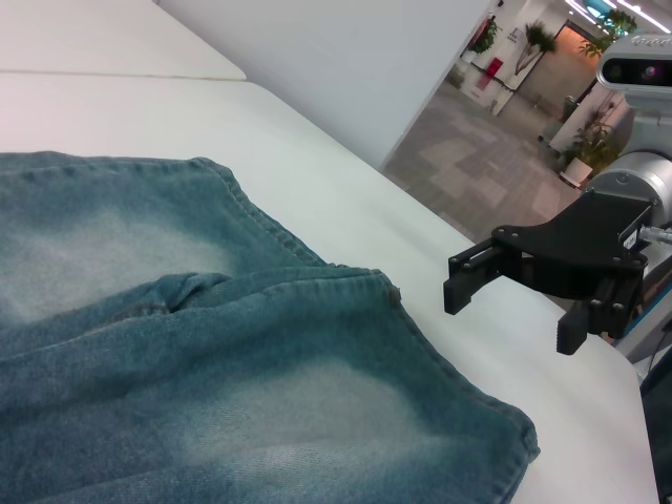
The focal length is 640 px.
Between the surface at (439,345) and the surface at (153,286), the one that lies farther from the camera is the surface at (439,345).
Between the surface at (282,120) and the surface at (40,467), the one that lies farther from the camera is the surface at (282,120).
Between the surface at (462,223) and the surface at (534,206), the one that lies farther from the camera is the surface at (534,206).
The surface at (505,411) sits 40.7 centimetres from the camera.
